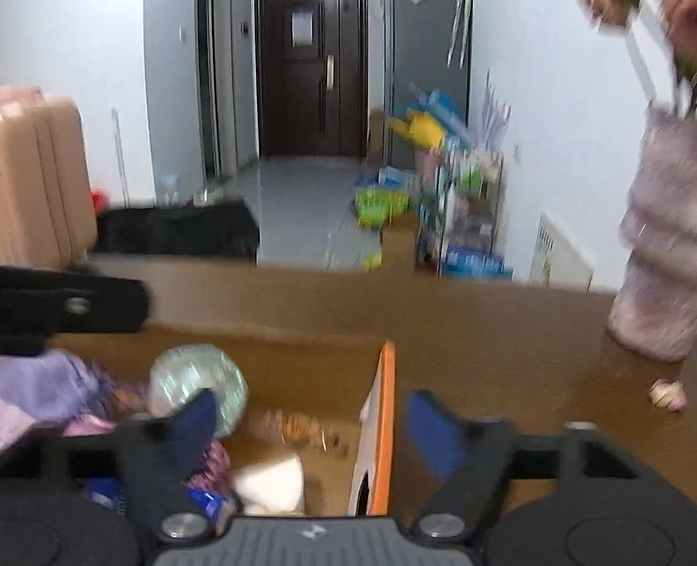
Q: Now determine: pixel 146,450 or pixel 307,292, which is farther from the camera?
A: Pixel 307,292
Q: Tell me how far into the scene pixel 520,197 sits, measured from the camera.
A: Approx. 1.571 m
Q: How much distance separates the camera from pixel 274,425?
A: Approx. 0.280 m
